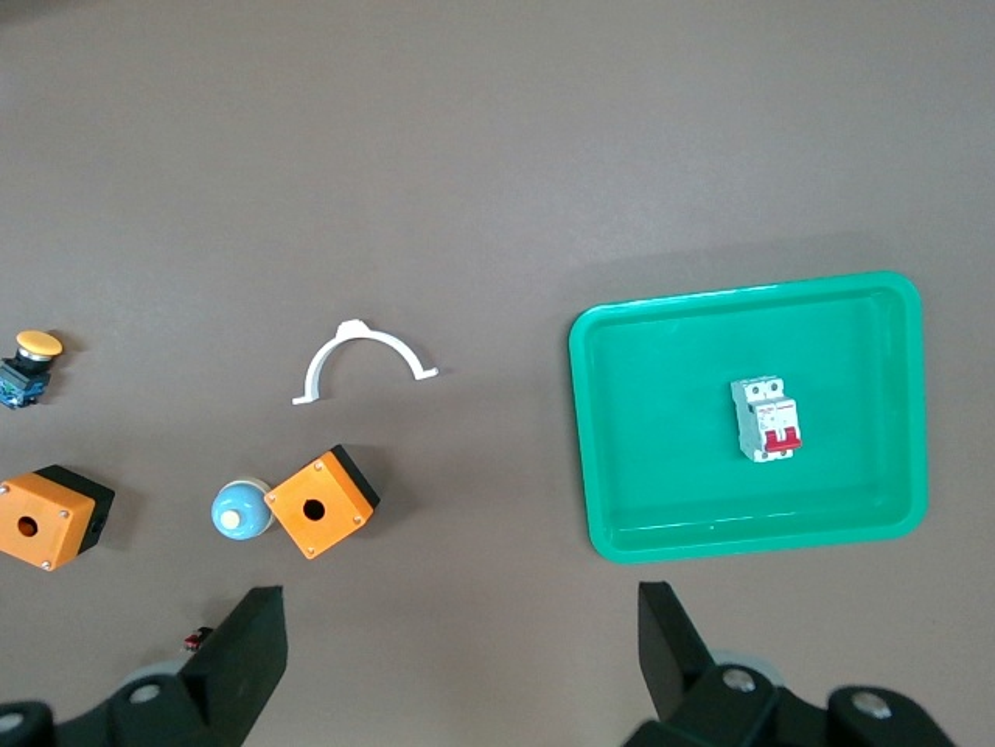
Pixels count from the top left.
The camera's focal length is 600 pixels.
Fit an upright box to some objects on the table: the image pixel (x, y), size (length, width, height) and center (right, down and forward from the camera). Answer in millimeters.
- white curved plastic part: [356, 329]; [146, 72, 20]; [-139, -18, 612] mm

